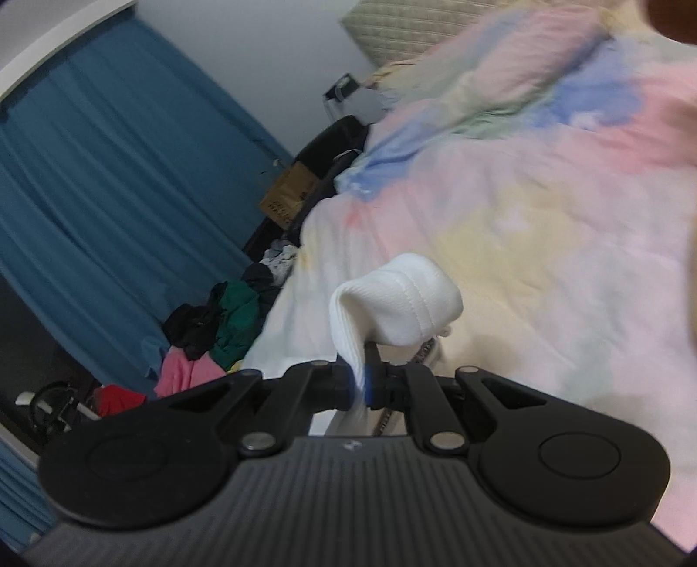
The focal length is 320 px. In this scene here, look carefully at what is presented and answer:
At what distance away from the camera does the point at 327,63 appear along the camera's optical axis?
4.576 ft

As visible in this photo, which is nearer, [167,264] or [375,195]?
[375,195]

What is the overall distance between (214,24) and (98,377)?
204.3 cm

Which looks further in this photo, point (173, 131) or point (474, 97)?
point (173, 131)

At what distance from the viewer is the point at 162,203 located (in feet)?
5.031

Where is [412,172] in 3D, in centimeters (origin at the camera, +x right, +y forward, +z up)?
(11.7, 63.2, 20.9)

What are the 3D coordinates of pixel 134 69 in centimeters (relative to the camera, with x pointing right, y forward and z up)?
(-141.4, 140.5, 132.4)

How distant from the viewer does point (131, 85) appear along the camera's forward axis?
1402 mm

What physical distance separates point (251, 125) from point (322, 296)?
1.746 metres

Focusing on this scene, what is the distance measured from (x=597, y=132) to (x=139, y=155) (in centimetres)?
196.0

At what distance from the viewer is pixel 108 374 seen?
48.04 inches

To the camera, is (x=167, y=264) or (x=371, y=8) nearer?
(x=371, y=8)

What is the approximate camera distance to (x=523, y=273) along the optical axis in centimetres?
31.5

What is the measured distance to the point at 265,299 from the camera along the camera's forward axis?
1.228m

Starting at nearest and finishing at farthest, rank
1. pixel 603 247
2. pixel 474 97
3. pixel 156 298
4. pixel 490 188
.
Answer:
1. pixel 603 247
2. pixel 490 188
3. pixel 474 97
4. pixel 156 298

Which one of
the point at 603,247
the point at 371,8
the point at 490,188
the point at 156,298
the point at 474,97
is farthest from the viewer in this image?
the point at 156,298

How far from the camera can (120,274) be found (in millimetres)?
1376

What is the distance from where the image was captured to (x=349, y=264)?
1.874 ft

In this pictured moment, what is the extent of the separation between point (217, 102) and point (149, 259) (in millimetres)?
1092

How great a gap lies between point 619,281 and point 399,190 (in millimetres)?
464

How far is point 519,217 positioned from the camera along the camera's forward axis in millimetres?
353

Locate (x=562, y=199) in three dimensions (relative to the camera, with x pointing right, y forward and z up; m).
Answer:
(0.241, 0.316, 0.088)

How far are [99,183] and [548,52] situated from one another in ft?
6.444
